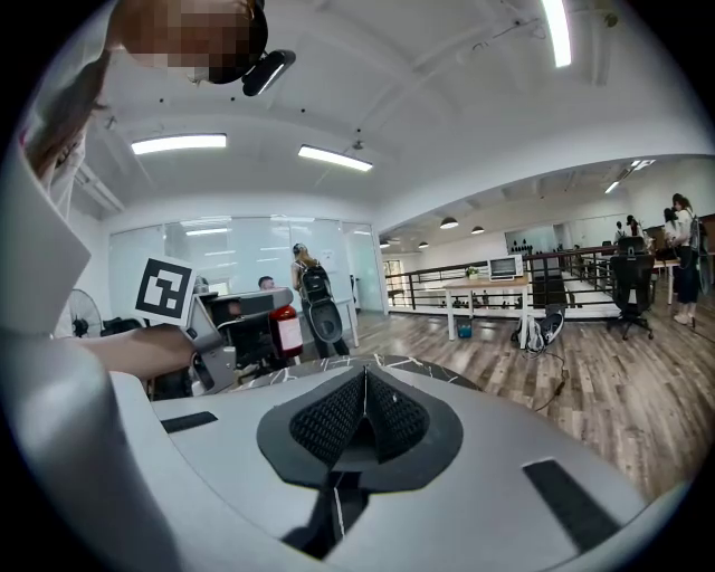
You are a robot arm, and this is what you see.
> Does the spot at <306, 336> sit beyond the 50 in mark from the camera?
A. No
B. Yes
B
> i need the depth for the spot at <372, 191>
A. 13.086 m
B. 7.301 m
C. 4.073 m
C
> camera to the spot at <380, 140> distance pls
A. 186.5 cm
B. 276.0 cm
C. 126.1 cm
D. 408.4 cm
B
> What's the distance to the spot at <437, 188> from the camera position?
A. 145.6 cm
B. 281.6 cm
B
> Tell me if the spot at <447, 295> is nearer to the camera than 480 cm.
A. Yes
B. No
A
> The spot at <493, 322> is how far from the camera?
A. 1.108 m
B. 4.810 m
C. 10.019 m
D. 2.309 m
D
